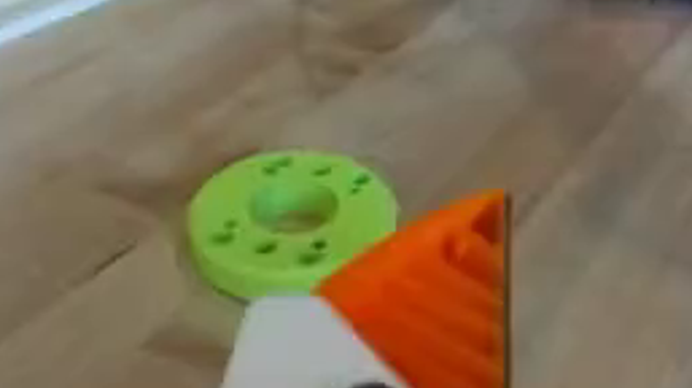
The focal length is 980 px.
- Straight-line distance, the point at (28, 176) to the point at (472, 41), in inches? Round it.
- 11 inches.
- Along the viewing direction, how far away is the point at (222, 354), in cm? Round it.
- 40 centimetres.
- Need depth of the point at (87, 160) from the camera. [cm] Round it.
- 51 centimetres.
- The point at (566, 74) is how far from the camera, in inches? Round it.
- 23 inches.
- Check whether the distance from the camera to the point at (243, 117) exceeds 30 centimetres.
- Yes.
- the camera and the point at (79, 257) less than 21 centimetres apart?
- No.
